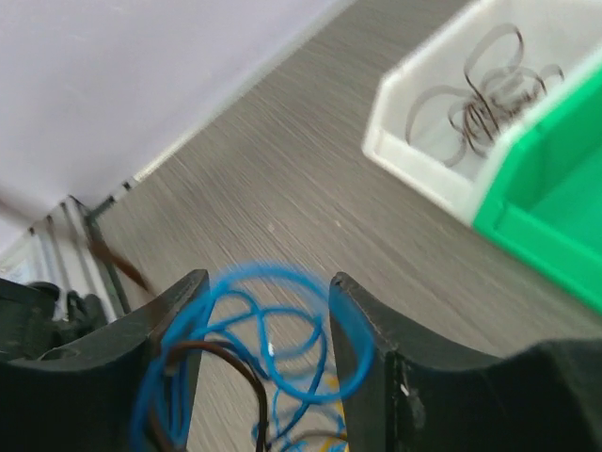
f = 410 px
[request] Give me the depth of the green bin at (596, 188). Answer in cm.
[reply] About 30.6 centimetres
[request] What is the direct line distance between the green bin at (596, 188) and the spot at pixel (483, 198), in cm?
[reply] About 9.2 centimetres
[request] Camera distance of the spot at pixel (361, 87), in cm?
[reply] About 46.6 centimetres
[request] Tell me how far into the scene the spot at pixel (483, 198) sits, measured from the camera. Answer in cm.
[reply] About 28.5 centimetres
